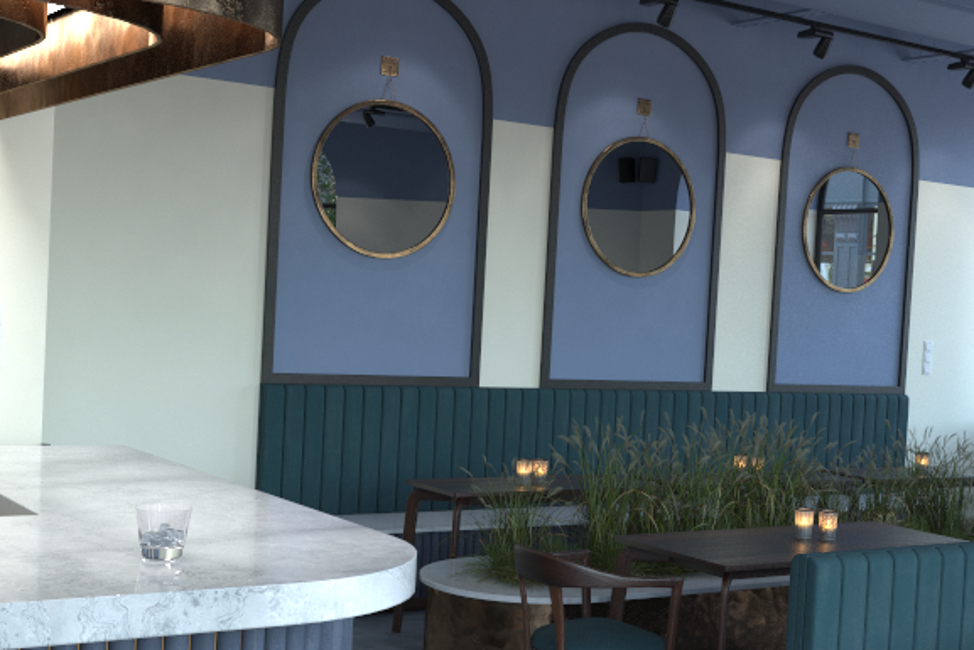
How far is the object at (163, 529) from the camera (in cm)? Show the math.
Opposite edges: (162, 503), (162, 561)
Physical span ≈ 11.8 cm
Apparent span = 561 - 503 = 58 px
Focal length ≈ 1500 px
Depth = focal length × physical span / apparent span = 1500 × 11.8 / 58 = 305.2 cm
